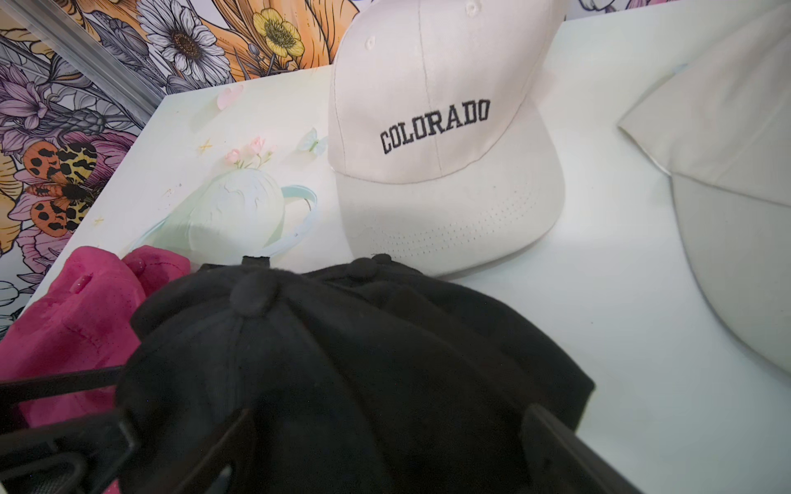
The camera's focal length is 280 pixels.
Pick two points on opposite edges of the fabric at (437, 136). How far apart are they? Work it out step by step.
Actual span ≈ 18.3 cm
Opposite edges: (329, 135), (550, 138)
Span in pixels = √((550 - 329)² + (138 - 135)²) = 221 px
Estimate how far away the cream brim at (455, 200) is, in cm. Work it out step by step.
Actual span ≈ 17.6 cm
Opposite edges: (349, 243), (558, 159)
Span in pixels = √((558 - 349)² + (243 - 159)²) = 225 px
Distance = focal length × actual span / span in pixels = 280 × 17.6 / 225 = 21.9 cm
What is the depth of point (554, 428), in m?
0.078
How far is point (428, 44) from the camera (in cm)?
17.1
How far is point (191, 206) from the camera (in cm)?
34.8
